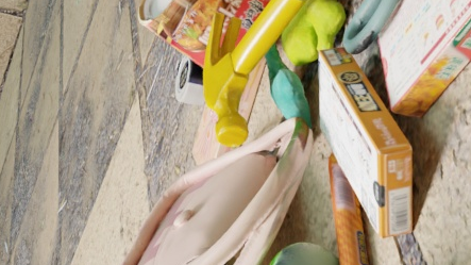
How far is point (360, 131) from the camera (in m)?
0.72
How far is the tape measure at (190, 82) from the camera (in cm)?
119.4
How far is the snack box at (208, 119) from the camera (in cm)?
106.7
